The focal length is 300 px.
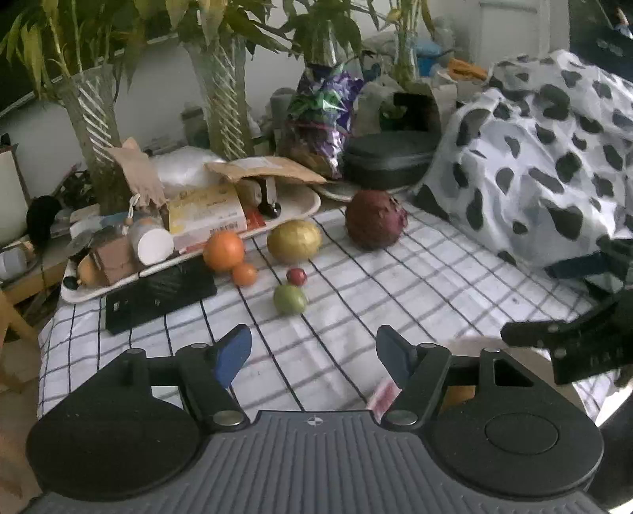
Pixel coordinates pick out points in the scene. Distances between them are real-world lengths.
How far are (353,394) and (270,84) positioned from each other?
3.247ft

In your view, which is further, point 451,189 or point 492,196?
point 451,189

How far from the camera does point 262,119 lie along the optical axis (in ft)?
2.67

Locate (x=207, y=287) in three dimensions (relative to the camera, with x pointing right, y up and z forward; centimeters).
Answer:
(-12.1, -2.8, 32.1)

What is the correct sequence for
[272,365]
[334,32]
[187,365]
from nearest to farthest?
[187,365] → [272,365] → [334,32]

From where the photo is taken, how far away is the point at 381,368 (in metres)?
0.24

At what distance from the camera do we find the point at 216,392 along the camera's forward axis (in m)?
0.07

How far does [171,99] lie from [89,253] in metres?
0.71

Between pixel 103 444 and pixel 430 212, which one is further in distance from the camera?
pixel 430 212

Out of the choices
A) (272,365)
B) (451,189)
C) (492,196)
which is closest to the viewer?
(272,365)

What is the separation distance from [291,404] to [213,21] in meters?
0.45

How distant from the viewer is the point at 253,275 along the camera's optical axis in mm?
325

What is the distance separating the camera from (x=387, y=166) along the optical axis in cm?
42.6

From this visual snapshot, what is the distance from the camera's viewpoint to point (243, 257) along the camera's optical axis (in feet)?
1.10

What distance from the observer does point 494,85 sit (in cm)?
49.3

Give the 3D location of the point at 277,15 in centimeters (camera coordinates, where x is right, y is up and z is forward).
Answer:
(-13.3, 91.1, 78.8)

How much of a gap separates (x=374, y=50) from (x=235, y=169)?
933 mm

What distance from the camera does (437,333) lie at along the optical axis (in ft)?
0.87

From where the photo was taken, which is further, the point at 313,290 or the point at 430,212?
the point at 430,212

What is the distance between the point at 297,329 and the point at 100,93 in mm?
468

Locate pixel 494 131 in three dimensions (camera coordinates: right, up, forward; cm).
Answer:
(31.1, 22.7, 39.9)

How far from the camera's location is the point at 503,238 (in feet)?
1.14

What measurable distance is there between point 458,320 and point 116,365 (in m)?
0.29
